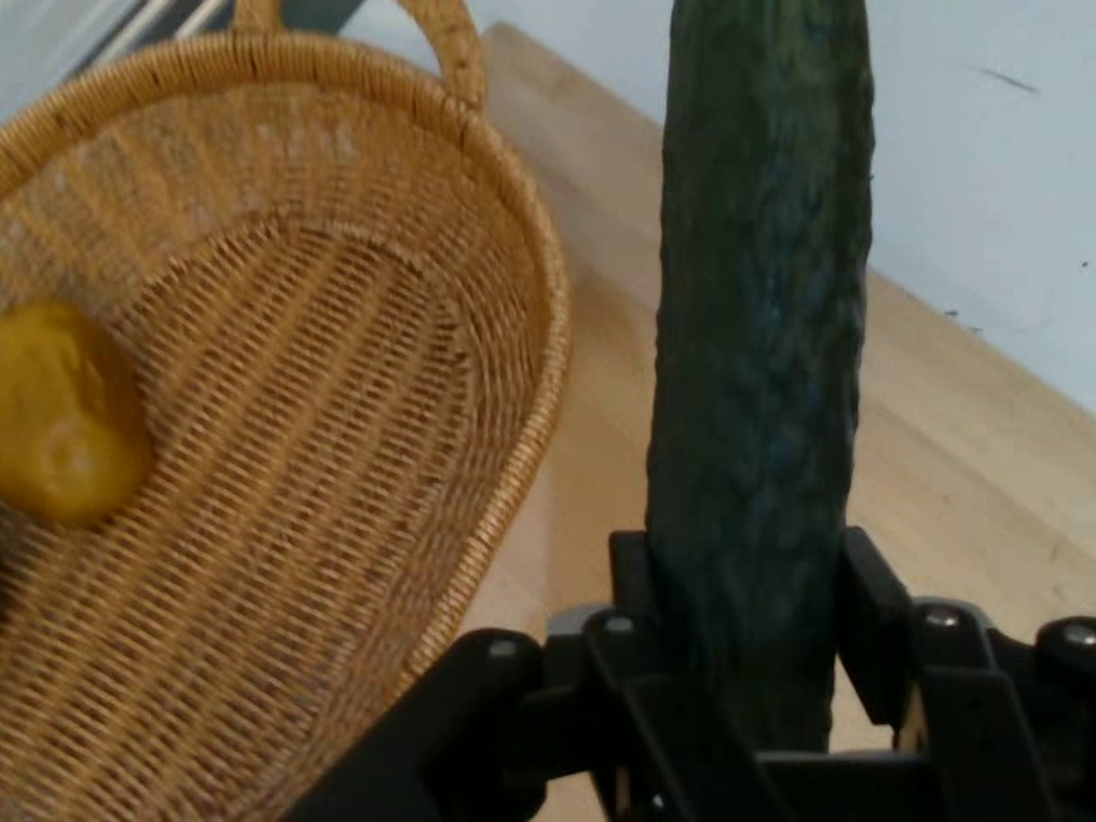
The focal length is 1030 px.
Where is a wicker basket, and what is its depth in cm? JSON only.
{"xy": [298, 221], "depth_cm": 45.6}
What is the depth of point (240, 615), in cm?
39.3
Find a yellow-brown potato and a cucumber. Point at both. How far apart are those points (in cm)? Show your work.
Yellow-brown potato: pixel (74, 435), depth ≈ 38.2 cm
Cucumber: pixel (771, 137), depth ≈ 15.2 cm
Offset across the image ≈ 21.1 cm
Depth offset = 38.2 − 15.2 = 23.0 cm
Distance = √(offset across the image² + depth offset²) = √(21.1² + 23.0²) = 31.2 cm
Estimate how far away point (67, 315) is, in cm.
40.5
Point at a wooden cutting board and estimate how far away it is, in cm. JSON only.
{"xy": [976, 461], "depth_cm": 38.3}
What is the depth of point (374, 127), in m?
0.431
